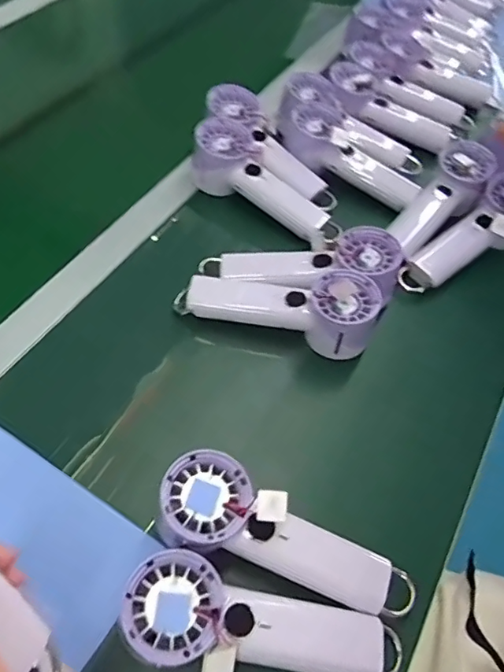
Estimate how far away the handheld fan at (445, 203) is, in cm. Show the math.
Opposite edges: (484, 146), (403, 257)
Physical size ≈ 16.2 cm
Size in pixels = √((484 − 403)² + (257 − 146)²) = 137 px
Focal length ≈ 530 px
Distance from the camera = focal length × physical size ÷ size in pixels = 530 × 16.2 ÷ 137 = 62.7 cm
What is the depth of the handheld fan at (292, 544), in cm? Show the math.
Opposite edges: (159, 496), (414, 585)
Physical size ≈ 19.3 cm
Size in pixels = √((414 − 159)² + (585 − 496)²) = 270 px
Distance from the camera = focal length × physical size ÷ size in pixels = 530 × 19.3 ÷ 270 = 37.9 cm
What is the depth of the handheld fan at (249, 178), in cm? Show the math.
Opposite edges: (191, 156), (339, 231)
Physical size ≈ 19.0 cm
Size in pixels = √((339 − 191)² + (231 − 156)²) = 166 px
Distance from the camera = focal length × physical size ÷ size in pixels = 530 × 19.0 ÷ 166 = 60.7 cm
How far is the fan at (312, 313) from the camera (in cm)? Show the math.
Opposite edges: (192, 276), (372, 331)
Physical size ≈ 18.2 cm
Size in pixels = √((372 − 192)² + (331 − 276)²) = 188 px
Distance from the camera = focal length × physical size ÷ size in pixels = 530 × 18.2 ÷ 188 = 51.3 cm
